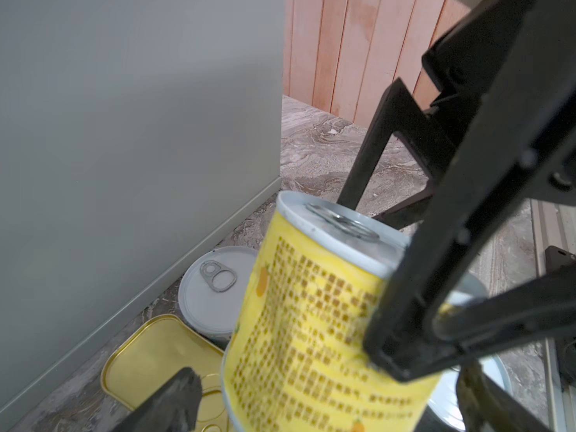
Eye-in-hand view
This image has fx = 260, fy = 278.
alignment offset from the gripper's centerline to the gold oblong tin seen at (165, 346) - Left: 0.113 m, down: 0.067 m.
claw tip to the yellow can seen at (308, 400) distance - 0.029 m.
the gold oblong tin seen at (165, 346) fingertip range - 0.150 m.
